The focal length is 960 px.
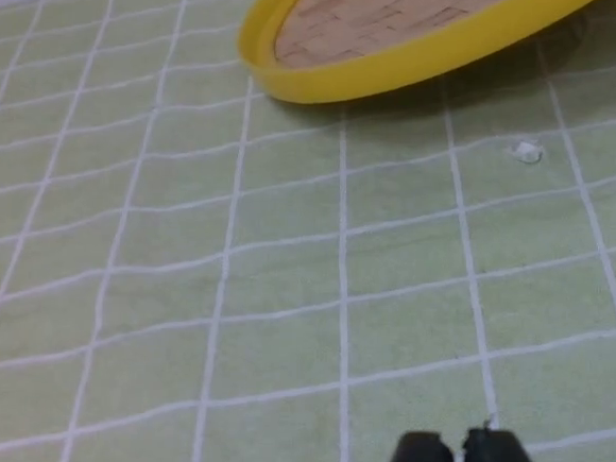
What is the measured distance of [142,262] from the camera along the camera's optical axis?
0.397 meters

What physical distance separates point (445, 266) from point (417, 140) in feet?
0.271

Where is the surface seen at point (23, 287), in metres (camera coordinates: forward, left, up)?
(0.406, 0.113, -0.023)

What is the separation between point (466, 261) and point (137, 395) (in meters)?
0.124

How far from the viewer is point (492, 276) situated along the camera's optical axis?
0.335 meters

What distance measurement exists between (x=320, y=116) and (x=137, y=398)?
16.8cm

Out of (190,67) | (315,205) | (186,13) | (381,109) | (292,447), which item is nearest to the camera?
(292,447)

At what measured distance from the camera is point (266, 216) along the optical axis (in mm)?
399

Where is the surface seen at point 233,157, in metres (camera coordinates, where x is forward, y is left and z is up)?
(0.440, 0.033, 0.033)

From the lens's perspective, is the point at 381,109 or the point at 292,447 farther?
the point at 381,109

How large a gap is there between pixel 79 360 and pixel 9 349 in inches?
1.28

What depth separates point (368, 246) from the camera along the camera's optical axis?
366 mm

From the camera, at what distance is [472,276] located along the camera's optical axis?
33.8 cm

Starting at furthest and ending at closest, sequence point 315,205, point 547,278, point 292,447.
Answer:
1. point 315,205
2. point 547,278
3. point 292,447

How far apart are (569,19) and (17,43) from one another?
32.4 cm

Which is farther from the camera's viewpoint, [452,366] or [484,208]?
[484,208]

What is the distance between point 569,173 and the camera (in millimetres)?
367

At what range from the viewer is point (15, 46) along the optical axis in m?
0.588

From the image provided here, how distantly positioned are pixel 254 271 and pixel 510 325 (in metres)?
0.107

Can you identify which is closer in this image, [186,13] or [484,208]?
[484,208]

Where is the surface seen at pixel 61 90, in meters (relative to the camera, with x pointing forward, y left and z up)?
(0.531, 0.128, 0.073)

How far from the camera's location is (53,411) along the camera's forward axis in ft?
1.133

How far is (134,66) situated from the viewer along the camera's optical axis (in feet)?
1.745
